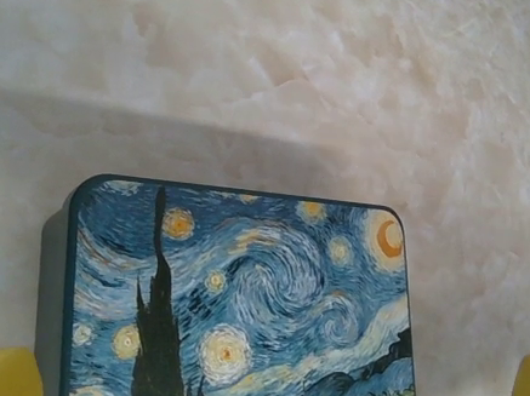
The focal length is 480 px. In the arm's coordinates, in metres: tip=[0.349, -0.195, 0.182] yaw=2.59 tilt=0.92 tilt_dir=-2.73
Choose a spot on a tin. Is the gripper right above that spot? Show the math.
Tin: at (257, 331)
Where the gripper would land: (117, 352)
Gap right in the image ≈ 0.058 m
Gap up in the image ≈ 0.006 m
Image right, in the arm's axes = (cos(yaw), sin(yaw)) = (cos(2.59), sin(2.59)) = (-0.852, 0.524)
Image up, in the arm's axes = (-sin(yaw), cos(yaw)) = (-0.524, -0.852)
Move = gap right * image right + gap up * image up = 0.058 * (-0.852, 0.524) + 0.006 * (-0.524, -0.852) = (-0.053, 0.025) m
New position = tip + move = (0.349, -0.195) + (-0.053, 0.025) = (0.296, -0.170) m
Distance to move = sqrt((-0.053)^2 + 0.025^2) = 0.059 m
Lined up (within 0.02 m)? 0.059 >= 0.02, so no
